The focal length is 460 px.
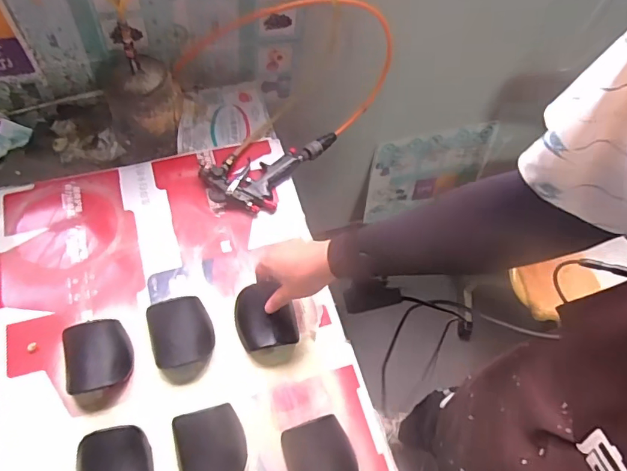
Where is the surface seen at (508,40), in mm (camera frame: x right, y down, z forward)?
(530, -530, 1251)

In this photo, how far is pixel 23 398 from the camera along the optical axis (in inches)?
24.24

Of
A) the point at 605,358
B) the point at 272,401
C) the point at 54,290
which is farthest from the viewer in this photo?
the point at 54,290

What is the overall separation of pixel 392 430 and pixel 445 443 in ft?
2.27

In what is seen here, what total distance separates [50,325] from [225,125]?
0.45 metres

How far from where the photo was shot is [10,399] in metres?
0.62

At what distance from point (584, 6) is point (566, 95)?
107.2 cm

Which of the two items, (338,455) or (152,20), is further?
(152,20)

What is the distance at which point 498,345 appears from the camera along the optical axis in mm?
1467

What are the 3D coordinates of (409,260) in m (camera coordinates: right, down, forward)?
(0.107, 0.028, 0.511)

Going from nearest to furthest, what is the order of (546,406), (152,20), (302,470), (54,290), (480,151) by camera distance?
(546,406), (302,470), (54,290), (152,20), (480,151)

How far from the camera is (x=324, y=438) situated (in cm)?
58.0

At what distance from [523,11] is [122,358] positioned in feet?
3.95

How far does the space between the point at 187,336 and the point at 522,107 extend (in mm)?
1288

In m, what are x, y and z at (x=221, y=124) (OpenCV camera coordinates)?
(-0.174, -0.212, 0.875)

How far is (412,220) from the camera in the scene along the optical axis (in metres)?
0.49

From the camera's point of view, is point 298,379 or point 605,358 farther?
point 298,379

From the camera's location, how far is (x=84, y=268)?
714mm

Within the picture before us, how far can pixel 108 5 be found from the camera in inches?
29.24

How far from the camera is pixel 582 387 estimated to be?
11.86 inches

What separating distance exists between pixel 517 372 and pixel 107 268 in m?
0.59

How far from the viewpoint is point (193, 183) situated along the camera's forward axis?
31.51 inches

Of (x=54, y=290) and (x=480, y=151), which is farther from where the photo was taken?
(x=480, y=151)
